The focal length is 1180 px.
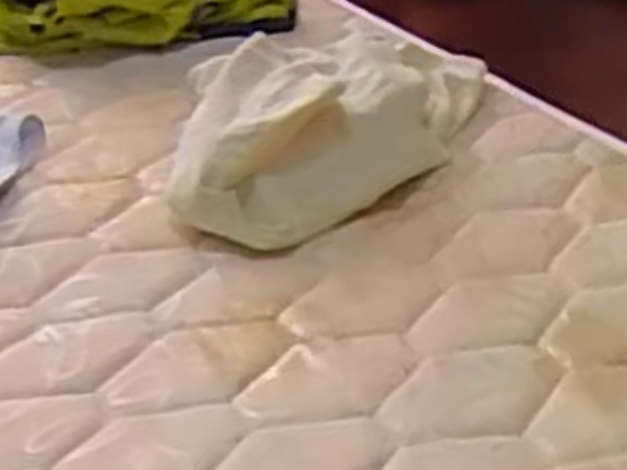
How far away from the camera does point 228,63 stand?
117.1 cm

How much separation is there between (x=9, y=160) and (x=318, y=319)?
383mm

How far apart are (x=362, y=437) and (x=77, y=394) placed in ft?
0.670

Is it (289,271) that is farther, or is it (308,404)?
(289,271)

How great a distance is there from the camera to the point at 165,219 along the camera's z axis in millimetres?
1025

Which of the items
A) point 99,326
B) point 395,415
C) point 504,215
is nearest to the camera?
point 395,415

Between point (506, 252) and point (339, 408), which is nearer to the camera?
point (339, 408)

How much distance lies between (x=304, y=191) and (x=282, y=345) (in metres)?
0.172

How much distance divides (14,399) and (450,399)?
30.3 centimetres

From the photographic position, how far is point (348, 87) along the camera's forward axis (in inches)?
41.37

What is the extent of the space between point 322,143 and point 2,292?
0.955 ft

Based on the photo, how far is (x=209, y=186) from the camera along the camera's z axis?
3.279ft

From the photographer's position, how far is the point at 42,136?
115.5 cm

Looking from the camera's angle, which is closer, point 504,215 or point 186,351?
point 186,351

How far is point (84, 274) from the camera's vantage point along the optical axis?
3.207ft

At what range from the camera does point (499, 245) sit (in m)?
0.988

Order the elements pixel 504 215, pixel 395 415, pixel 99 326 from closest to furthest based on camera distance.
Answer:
1. pixel 395 415
2. pixel 99 326
3. pixel 504 215

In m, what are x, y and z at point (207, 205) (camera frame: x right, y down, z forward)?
(-0.089, -0.026, 1.007)

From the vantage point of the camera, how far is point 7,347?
90.3cm

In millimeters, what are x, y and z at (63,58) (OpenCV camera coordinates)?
(-280, -200, 1340)

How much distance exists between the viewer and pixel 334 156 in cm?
103.5

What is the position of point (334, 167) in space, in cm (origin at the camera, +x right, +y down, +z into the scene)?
(1.9, -5.9, 103.3)

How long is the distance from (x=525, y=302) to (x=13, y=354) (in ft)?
1.266
